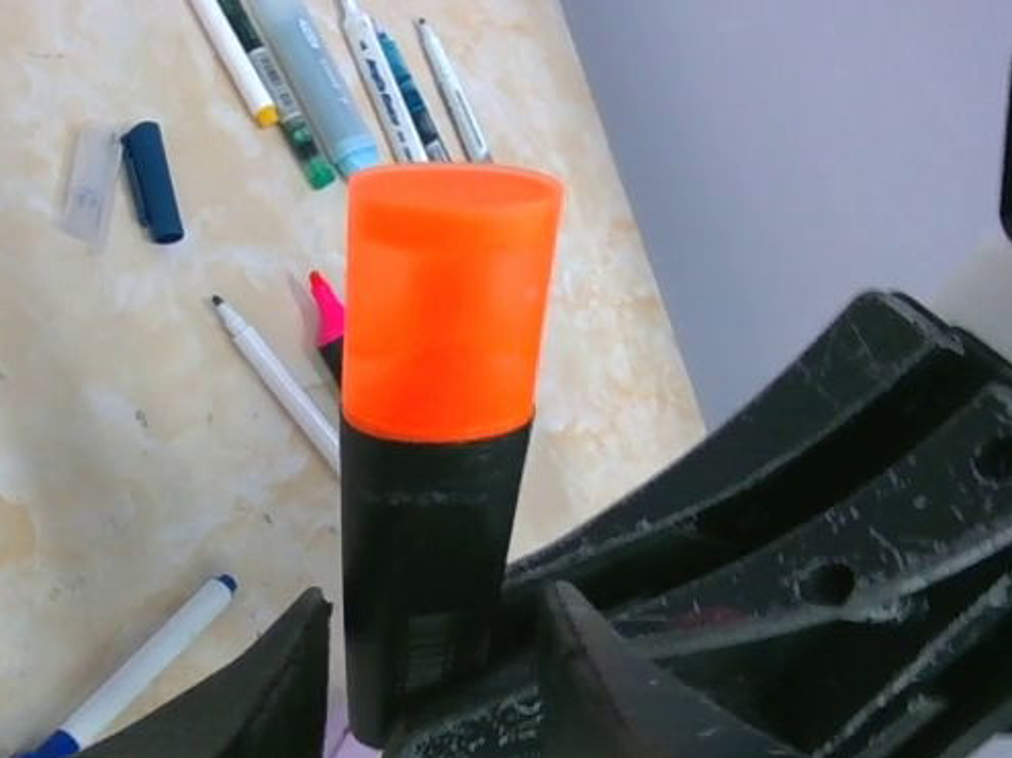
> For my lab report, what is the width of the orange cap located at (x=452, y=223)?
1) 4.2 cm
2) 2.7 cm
2) 2.7 cm
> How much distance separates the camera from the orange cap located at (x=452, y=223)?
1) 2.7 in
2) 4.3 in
2) 4.3 in
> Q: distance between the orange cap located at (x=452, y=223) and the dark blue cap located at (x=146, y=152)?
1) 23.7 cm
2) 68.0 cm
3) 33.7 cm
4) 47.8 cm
1) 23.7 cm
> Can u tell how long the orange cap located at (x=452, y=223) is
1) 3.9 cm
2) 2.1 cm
1) 3.9 cm
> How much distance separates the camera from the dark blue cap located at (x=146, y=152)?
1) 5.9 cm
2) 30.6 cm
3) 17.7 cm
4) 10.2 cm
2) 30.6 cm
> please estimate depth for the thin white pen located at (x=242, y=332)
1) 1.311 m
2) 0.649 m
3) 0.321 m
3) 0.321 m
